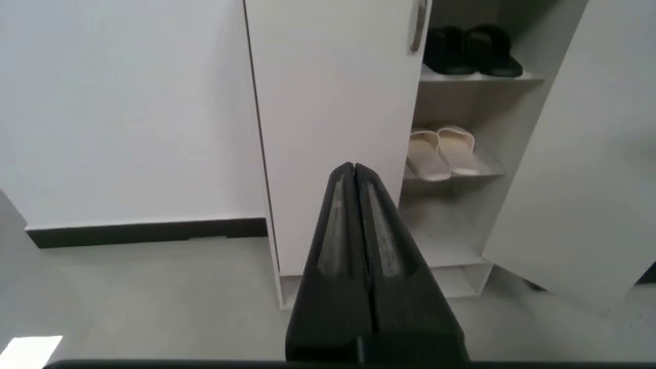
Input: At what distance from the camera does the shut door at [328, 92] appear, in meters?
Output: 0.463 m
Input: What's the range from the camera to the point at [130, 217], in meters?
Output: 0.862 m
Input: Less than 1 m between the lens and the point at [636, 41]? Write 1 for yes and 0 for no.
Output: 1
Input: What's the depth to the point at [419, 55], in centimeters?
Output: 44.5 cm
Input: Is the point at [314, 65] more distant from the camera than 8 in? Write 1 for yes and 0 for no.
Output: 1
